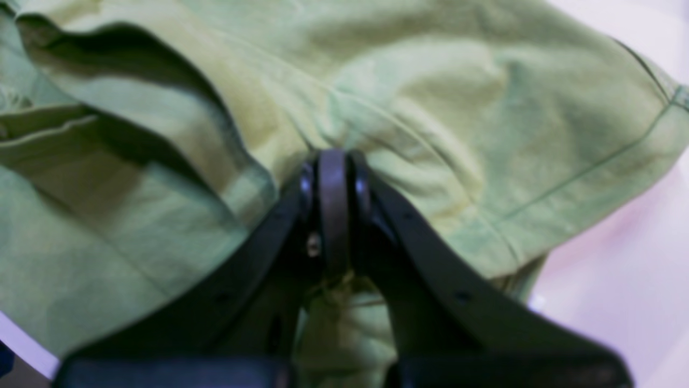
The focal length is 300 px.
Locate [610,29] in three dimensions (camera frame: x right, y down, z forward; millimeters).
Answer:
(104, -64, 114)

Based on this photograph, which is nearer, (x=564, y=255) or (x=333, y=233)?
(x=333, y=233)

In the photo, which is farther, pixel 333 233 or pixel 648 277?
pixel 648 277

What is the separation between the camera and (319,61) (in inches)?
4.40

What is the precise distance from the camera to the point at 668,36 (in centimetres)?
11.4

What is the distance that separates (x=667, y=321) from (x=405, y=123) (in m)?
0.141

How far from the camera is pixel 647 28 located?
11.4 cm

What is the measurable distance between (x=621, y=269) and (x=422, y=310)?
0.112 meters

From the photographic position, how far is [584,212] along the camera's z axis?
0.340 ft

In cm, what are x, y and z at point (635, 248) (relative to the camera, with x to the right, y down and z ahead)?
(11.9, 2.2, 12.0)

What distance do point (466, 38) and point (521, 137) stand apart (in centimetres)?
4.2

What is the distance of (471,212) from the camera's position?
10.9 cm

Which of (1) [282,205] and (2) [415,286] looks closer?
(2) [415,286]

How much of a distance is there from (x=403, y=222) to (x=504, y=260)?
0.048 metres

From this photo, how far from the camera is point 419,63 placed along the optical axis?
109 millimetres

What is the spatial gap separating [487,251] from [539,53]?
0.074m

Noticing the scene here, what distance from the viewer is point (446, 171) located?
0.354 ft

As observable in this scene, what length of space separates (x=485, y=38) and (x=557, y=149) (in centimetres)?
4.8

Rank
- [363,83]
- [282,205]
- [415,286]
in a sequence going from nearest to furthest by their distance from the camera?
1. [415,286]
2. [282,205]
3. [363,83]

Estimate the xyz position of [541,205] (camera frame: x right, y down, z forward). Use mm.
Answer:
(71, 4, 106)

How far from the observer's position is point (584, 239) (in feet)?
0.390

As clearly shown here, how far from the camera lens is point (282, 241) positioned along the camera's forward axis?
7.3 centimetres

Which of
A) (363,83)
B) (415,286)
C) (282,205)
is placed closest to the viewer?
(415,286)
